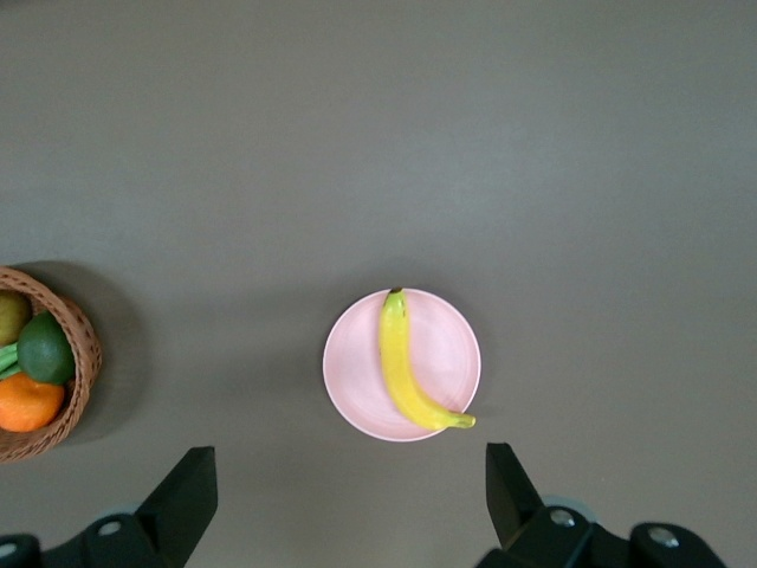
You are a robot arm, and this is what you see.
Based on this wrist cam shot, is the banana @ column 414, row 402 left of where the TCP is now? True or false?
False.

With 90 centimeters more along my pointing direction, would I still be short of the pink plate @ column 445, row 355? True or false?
False.

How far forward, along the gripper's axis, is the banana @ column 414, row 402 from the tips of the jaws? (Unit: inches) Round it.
Approx. 16 inches.

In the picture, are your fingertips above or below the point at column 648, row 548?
Above.

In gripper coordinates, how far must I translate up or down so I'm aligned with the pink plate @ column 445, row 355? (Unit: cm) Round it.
Down by 8 centimeters.

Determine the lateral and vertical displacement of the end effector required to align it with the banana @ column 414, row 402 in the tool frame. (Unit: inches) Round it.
Right by 2 inches and down by 5 inches.

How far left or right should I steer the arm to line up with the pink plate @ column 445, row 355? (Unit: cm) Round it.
Right by 10 centimeters.

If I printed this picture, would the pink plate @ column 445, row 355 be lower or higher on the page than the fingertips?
Higher.

